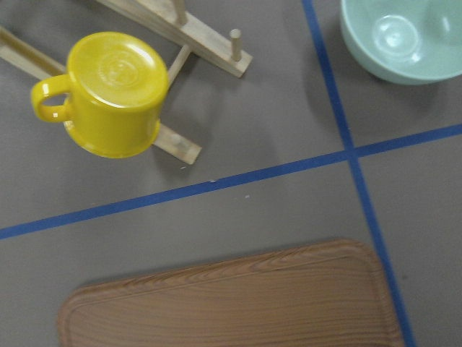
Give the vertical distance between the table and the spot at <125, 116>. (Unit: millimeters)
106
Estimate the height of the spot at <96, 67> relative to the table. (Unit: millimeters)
112
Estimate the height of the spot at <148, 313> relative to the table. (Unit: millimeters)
15
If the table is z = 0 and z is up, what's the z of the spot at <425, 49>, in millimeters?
16
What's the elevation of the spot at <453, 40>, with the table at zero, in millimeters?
32
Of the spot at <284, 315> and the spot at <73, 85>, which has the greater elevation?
spot at <73, 85>
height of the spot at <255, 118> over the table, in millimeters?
0
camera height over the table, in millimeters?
321
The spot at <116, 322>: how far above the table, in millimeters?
15
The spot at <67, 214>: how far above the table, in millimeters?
0
